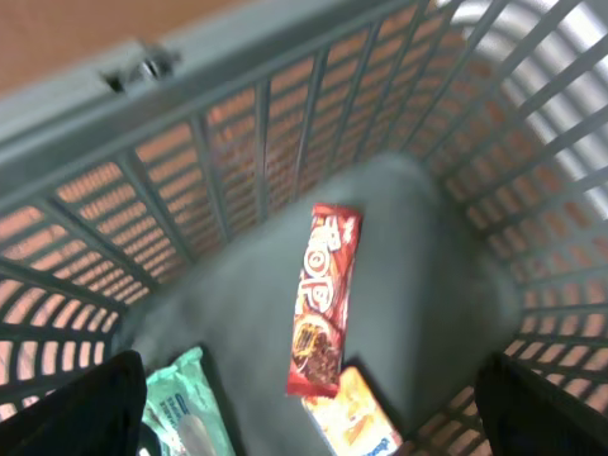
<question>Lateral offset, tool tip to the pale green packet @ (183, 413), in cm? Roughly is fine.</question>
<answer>Left 10 cm</answer>
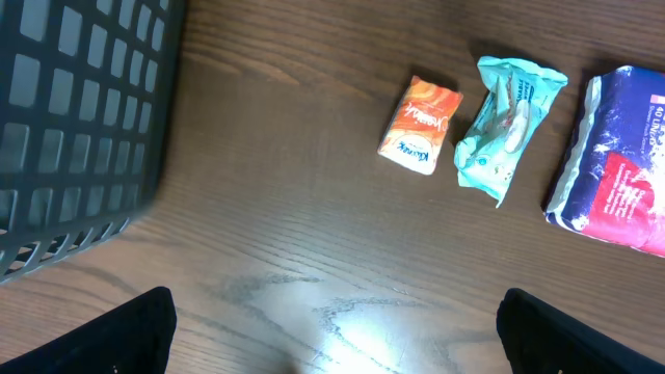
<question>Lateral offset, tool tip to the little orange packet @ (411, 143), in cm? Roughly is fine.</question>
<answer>Right 7 cm</answer>
